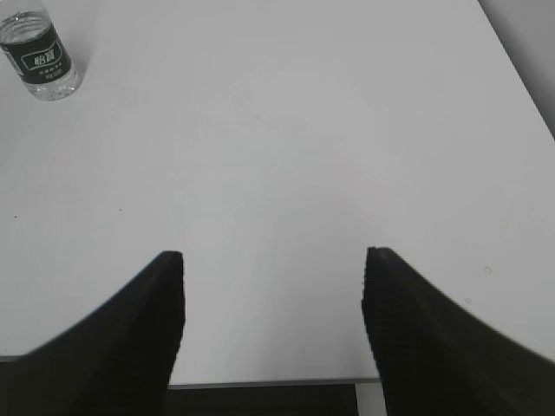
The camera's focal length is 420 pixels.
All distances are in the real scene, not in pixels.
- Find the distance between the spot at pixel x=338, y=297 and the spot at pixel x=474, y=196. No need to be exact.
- 7 inches
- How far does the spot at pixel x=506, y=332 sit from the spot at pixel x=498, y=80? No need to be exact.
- 13 inches
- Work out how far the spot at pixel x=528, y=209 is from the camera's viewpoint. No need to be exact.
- 16 inches
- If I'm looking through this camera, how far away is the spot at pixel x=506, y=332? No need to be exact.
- 13 inches
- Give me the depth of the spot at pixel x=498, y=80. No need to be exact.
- 21 inches
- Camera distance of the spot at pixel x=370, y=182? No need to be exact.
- 17 inches
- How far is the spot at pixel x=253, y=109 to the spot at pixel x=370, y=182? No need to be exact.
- 6 inches
